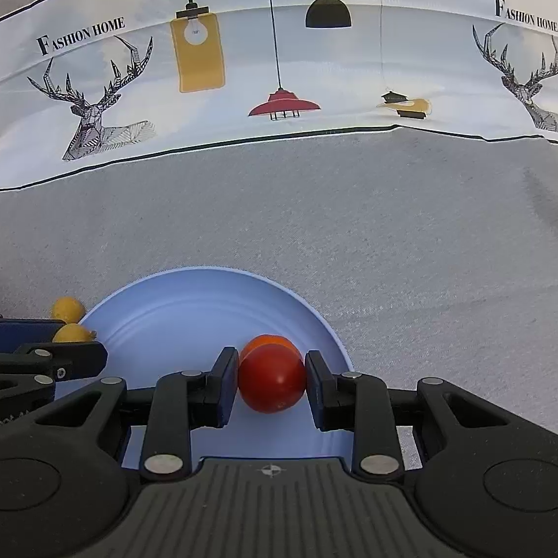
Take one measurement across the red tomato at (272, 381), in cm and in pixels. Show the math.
True size ≈ 2.5 cm
Edges: (260, 346), (282, 410)
Apparent size = sqrt((282 - 260)^2 + (410 - 346)^2) = 68 px
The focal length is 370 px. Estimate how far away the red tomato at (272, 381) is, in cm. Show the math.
Distance from the camera = focal length * true size / apparent size = 370 * 2.5 / 68 = 13.6 cm
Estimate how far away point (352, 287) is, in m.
0.254
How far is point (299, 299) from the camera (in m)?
0.224
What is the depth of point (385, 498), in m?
0.049
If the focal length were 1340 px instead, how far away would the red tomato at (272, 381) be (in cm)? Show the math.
Distance from the camera = focal length * true size / apparent size = 1340 * 2.5 / 68 = 49.3 cm
